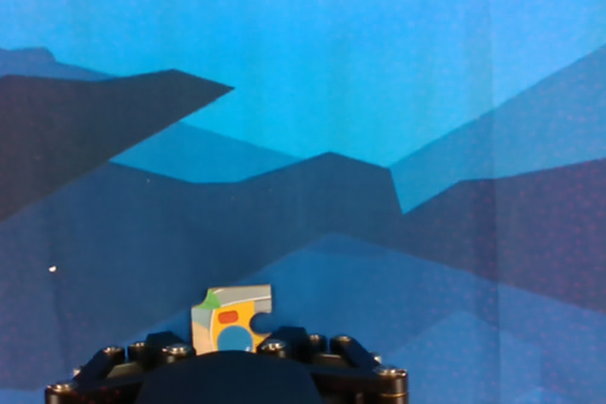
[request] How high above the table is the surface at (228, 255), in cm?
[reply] 0.0 centimetres.
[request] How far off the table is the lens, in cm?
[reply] 26.0 centimetres.
